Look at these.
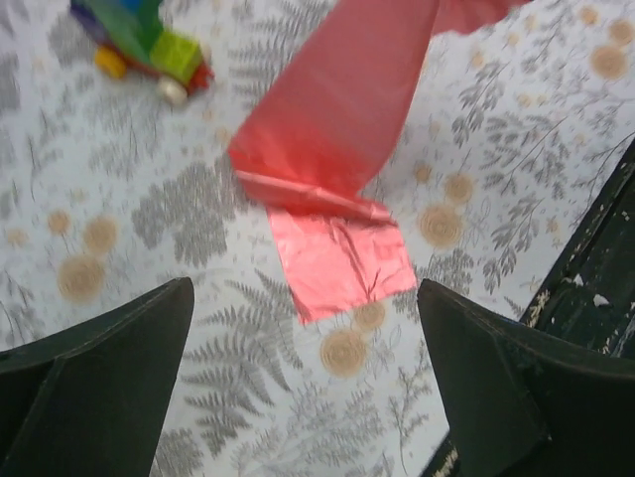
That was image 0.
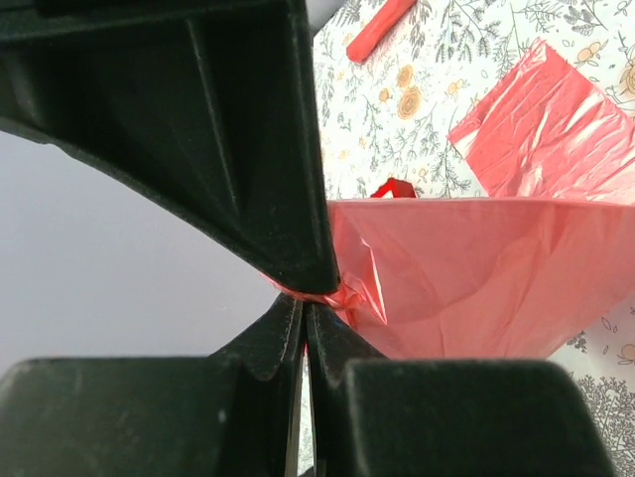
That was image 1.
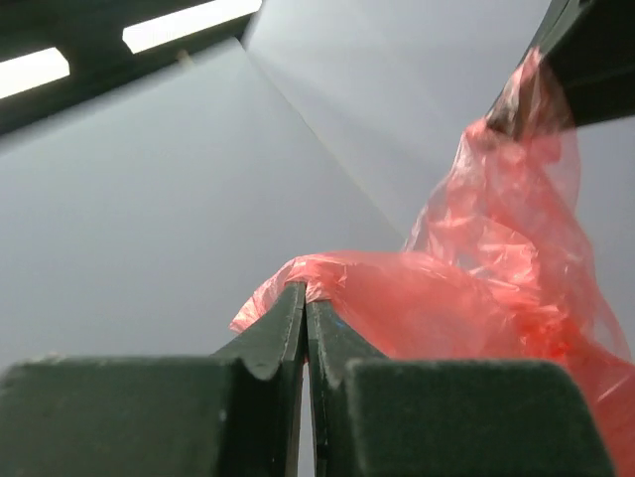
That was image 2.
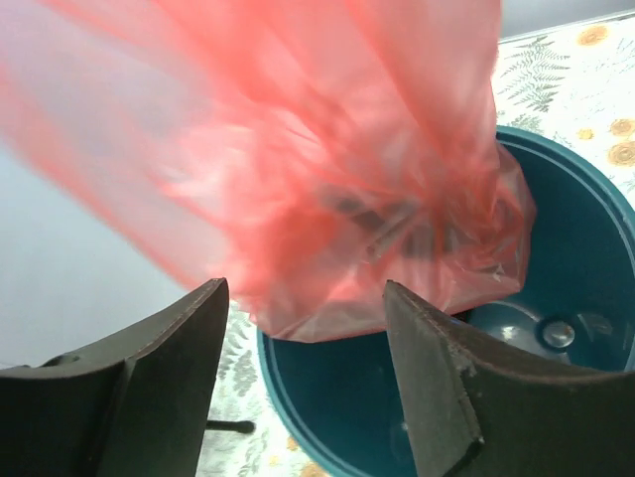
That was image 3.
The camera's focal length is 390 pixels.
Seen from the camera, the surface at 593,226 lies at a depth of 9 inches.
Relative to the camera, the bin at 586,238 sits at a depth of 10 inches.
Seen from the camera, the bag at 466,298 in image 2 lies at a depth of 7 inches.
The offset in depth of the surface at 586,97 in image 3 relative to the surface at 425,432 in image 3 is 17 inches.
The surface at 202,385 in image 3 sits 5 inches from the camera.
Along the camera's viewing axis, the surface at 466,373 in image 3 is 3 inches out.
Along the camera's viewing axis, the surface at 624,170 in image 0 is 15 inches out.
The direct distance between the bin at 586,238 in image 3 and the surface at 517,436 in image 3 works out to 9 inches.
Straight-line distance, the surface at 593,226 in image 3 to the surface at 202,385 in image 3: 9 inches.
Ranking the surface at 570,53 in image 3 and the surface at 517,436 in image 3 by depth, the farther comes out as the surface at 570,53 in image 3.
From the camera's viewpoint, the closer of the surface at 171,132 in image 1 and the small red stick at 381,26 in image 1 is the surface at 171,132 in image 1.
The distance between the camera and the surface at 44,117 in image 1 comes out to 3 inches.
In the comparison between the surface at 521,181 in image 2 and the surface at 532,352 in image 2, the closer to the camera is the surface at 532,352 in image 2.
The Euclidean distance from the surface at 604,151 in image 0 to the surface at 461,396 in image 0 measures 16 inches.
